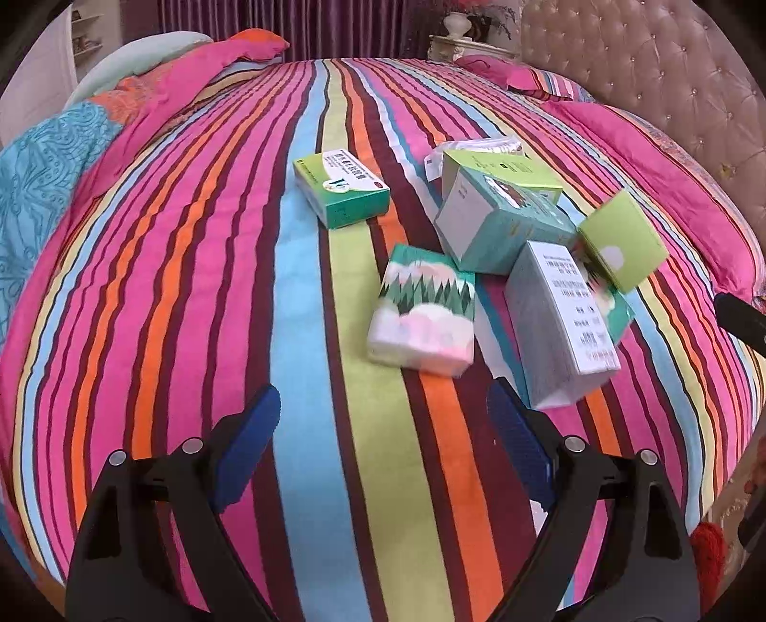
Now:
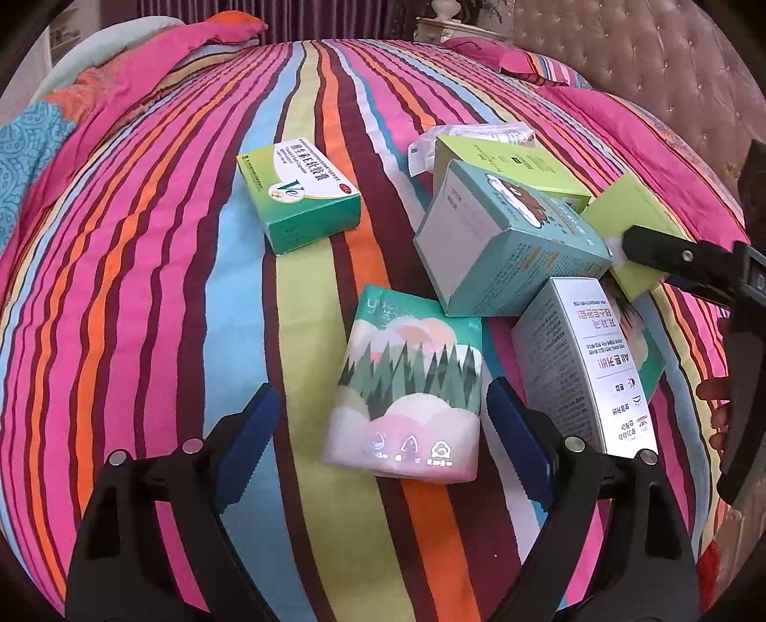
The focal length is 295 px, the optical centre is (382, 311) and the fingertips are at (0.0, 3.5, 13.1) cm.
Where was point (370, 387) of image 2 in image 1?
[399, 297]
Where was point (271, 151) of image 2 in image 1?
[320, 157]
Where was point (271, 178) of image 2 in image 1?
[323, 176]
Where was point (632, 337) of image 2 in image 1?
[599, 291]
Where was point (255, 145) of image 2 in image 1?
[301, 153]
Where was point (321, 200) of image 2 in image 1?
[362, 191]
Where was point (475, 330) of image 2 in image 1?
[473, 278]
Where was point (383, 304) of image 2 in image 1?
[407, 253]
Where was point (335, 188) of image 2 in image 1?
[371, 184]
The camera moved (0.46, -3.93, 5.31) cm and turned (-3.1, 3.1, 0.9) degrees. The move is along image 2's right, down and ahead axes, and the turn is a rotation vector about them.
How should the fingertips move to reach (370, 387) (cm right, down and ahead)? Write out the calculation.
Match in image 1: (399, 297)
Lens distortion: small
Corrected for the turn = (399, 297) rotated by (3.1, -3.1, -0.9) degrees = (383, 281)
Disparity in y = 281 - 387 = -106 px
Pixels from centre = 281 - 311 = -30 px
Depth = (focal length · move down - pixels from centre · move ahead) / disparity = (295 · (-3.93) - (-30) · 5.31) / (-106) = (-1159.35 - (-159.3)) / (-106) = -1000.05 / (-106) = 9.4 cm
Right of the camera = (x - centre x) · depth / focal length = (370 - 382) · 9.4 / 295 = -0.4 cm
Down from the camera = (y - centre y) · depth / focal length = (387 - 311) · 9.4 / 295 = 2.4 cm
From the fingertips = (right, down, depth) - fingertips = (-0.4, 2.4, 9.4) - (0.0, 3.5, 13.1) = (-0.4, -1.1, -3.7) cm
Would the fingertips close on that exact spot? no
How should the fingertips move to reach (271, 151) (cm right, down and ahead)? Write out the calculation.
Match in image 1: (320, 157)
Lens distortion: too large to triangulate
Estimated depth ≈ 16.0 cm
Right of the camera ≈ -7.1 cm
Down from the camera ≈ -10.3 cm
From the fingertips = (right, down, depth) - fingertips = (-7.1, -10.3, 16.0) - (0.0, 3.5, 13.1) = (-7.1, -13.8, 2.9) cm
Would the fingertips close on that exact spot? no
